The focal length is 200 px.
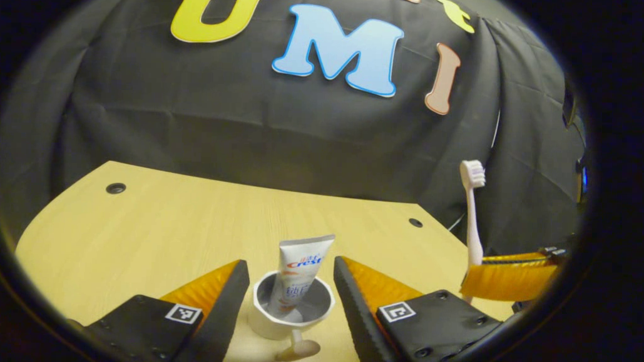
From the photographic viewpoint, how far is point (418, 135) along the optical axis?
635 mm

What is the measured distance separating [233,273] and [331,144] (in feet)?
1.691

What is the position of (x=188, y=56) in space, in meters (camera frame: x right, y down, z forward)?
(-0.360, -0.401, 0.362)

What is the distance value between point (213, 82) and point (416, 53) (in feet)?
2.161

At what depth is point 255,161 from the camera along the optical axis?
55.9 cm

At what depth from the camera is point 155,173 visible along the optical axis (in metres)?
0.410

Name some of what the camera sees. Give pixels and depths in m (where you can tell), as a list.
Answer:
- toothbrush (473, 211)
- white cup (266, 325)
- wooden desktop (154, 236): 0.245 m
- toothpaste tube (298, 271): 0.140 m

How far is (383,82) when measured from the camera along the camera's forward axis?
51.1 cm

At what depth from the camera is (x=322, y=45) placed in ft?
1.416

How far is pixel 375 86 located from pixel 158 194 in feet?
2.177

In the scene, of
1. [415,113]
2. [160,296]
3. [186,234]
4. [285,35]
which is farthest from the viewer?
[415,113]

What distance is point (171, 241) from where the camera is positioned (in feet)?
0.843

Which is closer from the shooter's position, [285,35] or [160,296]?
[160,296]

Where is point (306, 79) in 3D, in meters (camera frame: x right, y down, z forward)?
(-0.032, -0.314, 0.483)

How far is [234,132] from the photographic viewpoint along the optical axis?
1.649 feet

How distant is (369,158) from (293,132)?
0.857 ft

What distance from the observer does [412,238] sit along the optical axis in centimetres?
53.2

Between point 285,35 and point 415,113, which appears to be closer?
point 285,35
